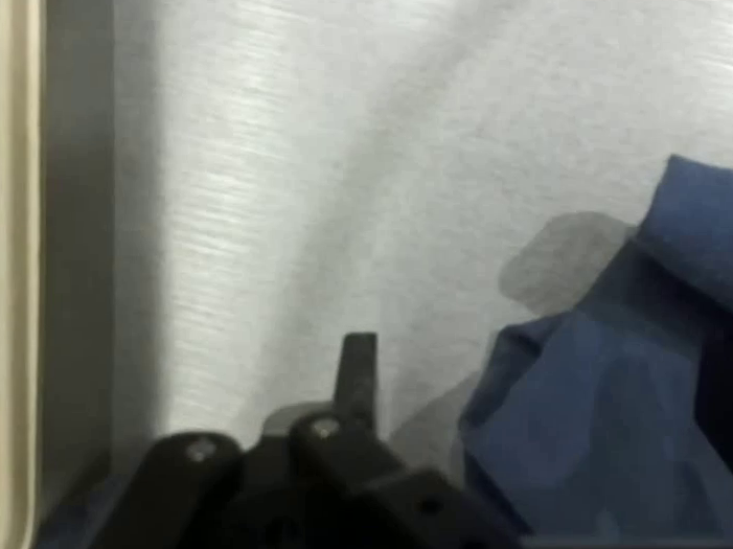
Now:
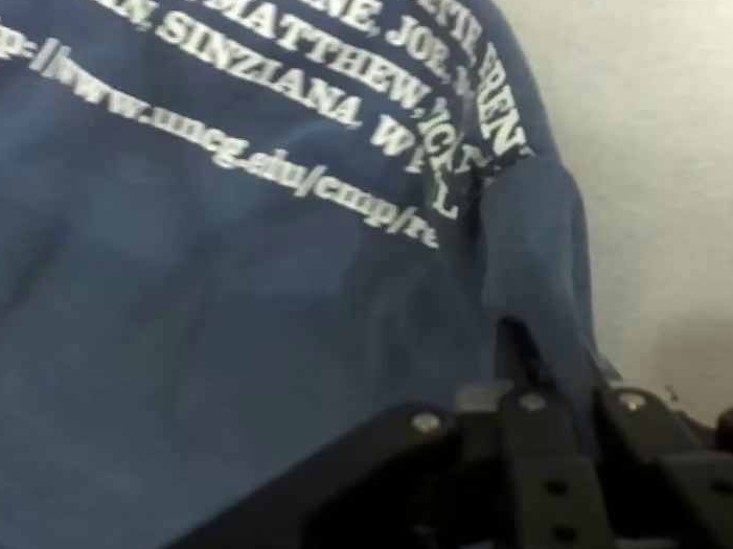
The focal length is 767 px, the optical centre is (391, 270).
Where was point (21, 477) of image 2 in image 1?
out of view
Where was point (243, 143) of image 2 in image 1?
out of view
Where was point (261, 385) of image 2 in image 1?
out of view
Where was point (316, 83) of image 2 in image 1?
out of view
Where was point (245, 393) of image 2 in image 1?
out of view
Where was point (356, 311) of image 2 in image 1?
out of view
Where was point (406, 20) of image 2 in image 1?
out of view
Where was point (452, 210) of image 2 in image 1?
out of view
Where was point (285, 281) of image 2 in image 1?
out of view
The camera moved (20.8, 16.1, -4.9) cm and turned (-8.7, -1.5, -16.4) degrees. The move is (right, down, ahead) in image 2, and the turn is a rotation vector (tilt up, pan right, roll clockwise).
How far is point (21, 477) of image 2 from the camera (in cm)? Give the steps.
Same point in image 1: out of view, so can't triangulate
Depth by eye ~ 25.8 cm
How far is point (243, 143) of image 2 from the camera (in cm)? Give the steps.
Same point in image 1: out of view, so can't triangulate
Depth by eye ~ 24.0 cm
